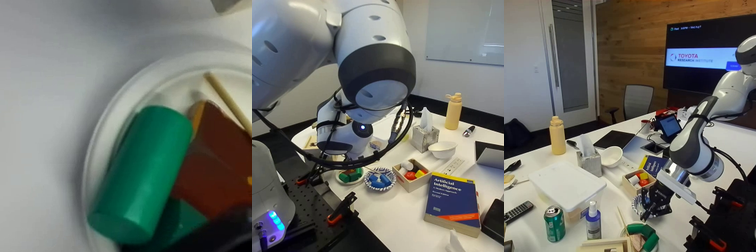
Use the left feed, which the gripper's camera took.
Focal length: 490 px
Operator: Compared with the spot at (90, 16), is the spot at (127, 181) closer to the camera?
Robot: yep
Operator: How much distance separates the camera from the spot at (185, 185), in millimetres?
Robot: ~246 mm
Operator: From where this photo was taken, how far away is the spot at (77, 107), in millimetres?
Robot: ~259 mm
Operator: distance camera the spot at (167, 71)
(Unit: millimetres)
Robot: ~270 mm
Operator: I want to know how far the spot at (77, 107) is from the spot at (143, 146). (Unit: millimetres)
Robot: ~47 mm
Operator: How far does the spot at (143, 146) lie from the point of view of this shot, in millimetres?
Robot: ~229 mm
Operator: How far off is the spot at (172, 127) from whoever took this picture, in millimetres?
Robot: ~236 mm
